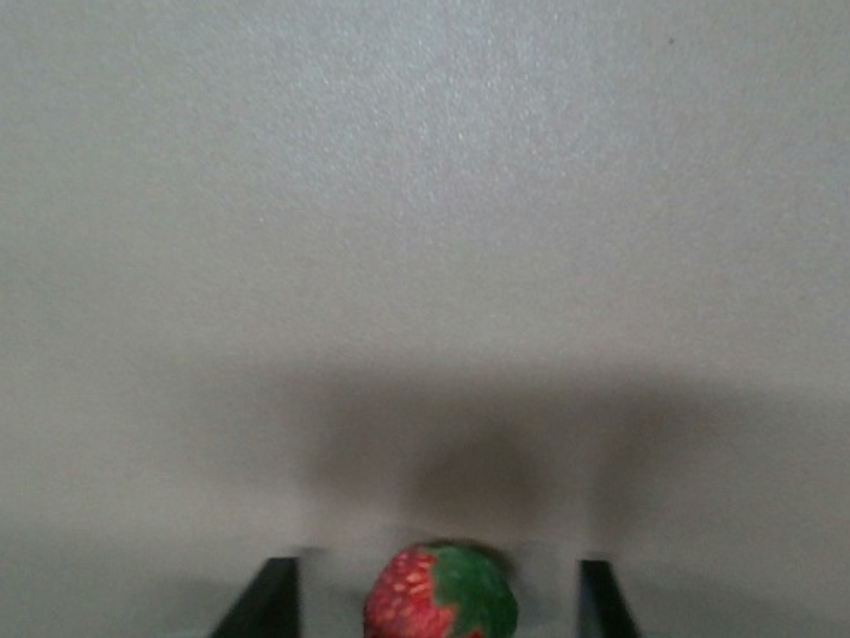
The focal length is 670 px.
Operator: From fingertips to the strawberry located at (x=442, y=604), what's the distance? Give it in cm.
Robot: 2.4 centimeters, roughly.
